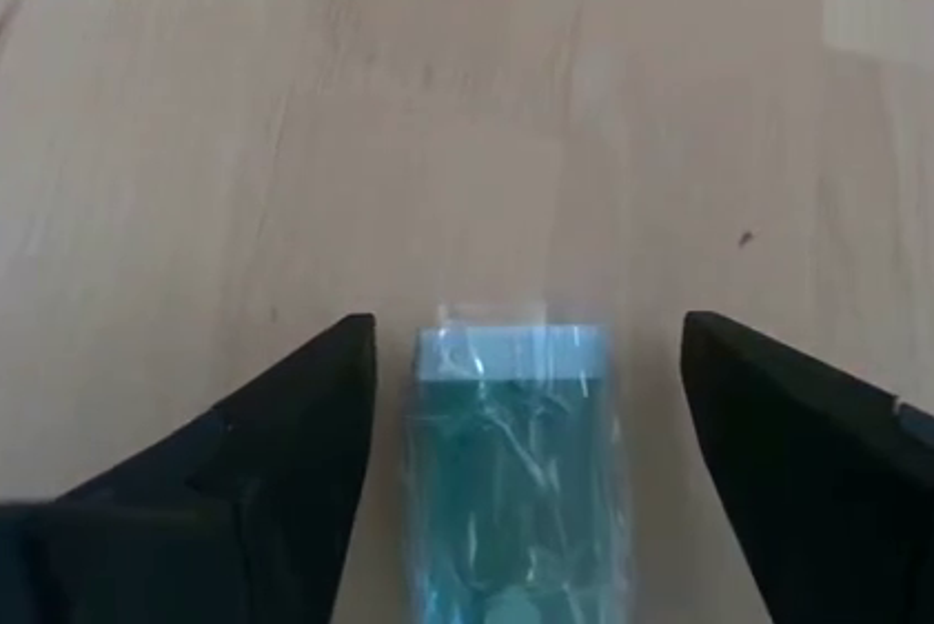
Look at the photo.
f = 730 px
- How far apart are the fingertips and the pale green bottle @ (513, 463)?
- 0.017 meters.
